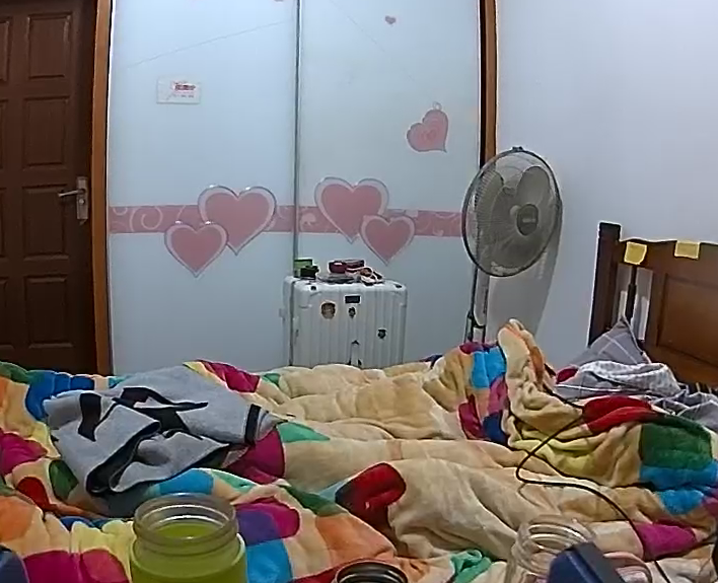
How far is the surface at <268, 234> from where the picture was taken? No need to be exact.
235 cm
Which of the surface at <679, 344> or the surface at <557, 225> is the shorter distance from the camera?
The surface at <679, 344>
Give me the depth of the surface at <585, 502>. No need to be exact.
88 cm
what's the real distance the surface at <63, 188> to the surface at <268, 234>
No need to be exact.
106 cm
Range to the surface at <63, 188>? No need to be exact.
261 cm
